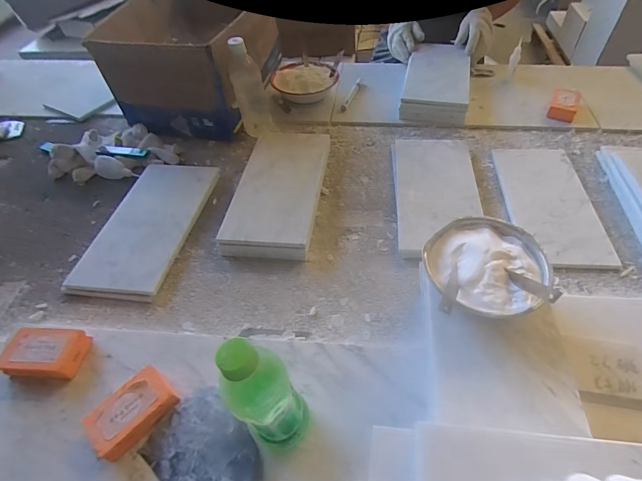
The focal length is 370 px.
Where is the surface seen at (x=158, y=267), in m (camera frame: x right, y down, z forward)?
(-0.259, 0.043, 0.620)

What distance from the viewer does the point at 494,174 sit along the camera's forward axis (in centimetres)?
71.5

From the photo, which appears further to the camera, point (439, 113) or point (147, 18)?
point (147, 18)

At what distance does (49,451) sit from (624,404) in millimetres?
694

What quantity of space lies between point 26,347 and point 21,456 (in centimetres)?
12.8

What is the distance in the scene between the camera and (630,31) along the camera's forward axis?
1.901 meters

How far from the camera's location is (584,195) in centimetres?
64.9

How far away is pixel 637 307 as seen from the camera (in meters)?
0.496

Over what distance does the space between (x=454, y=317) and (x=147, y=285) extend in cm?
46.0

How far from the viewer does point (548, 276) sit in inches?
16.25

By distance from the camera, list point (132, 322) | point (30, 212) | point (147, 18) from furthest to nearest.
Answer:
point (147, 18) > point (30, 212) > point (132, 322)

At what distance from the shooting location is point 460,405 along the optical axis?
0.376m

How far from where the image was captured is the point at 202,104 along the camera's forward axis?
35.10 inches

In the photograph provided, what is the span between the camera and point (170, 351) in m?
0.535

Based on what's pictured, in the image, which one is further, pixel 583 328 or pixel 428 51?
pixel 428 51

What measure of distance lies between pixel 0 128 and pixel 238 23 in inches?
23.17

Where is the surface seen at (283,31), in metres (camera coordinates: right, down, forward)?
(-0.155, -0.889, 1.586)

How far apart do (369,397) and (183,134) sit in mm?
670

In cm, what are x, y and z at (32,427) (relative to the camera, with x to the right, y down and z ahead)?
(-35.1, 23.0, 48.5)

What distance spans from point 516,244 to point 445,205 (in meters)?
0.213

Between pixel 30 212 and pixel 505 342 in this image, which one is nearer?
pixel 505 342

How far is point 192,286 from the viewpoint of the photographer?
607 millimetres

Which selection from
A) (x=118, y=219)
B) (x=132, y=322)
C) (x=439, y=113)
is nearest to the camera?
(x=132, y=322)
